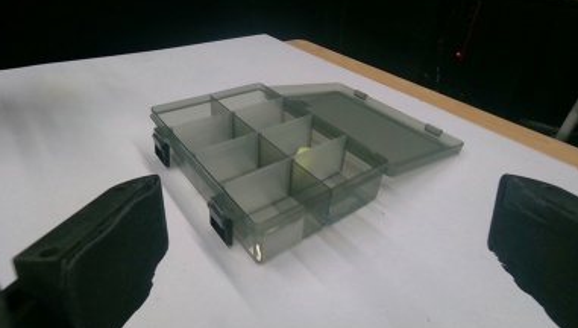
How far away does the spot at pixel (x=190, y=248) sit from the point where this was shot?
240 mm

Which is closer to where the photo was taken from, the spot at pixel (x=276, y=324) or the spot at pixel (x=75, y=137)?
the spot at pixel (x=276, y=324)

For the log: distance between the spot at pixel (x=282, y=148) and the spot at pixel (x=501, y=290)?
212 mm

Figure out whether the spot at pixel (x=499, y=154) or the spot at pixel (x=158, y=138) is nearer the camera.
the spot at pixel (x=158, y=138)

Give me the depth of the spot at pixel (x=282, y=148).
326 mm

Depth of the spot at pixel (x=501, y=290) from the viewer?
225 mm

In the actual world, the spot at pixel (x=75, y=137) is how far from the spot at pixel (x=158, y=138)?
118 mm

